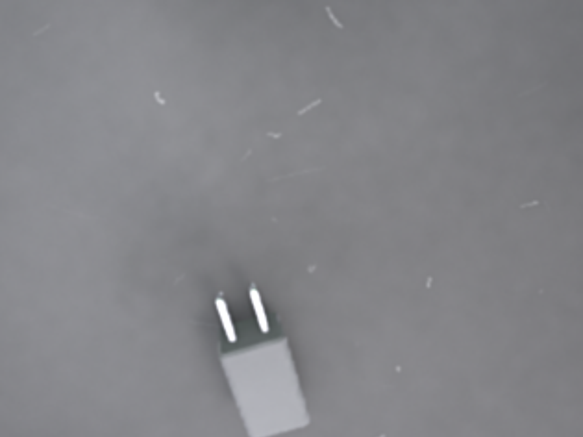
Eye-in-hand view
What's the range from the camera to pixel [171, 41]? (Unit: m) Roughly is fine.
About 0.15 metres
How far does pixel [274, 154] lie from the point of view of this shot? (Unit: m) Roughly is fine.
About 0.17 metres
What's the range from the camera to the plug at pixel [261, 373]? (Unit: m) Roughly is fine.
About 0.18 metres
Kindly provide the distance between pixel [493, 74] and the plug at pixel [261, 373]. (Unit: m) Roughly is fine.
About 0.13 metres
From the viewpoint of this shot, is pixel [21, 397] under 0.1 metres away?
No
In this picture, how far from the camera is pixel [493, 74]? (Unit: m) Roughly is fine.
About 0.18 metres
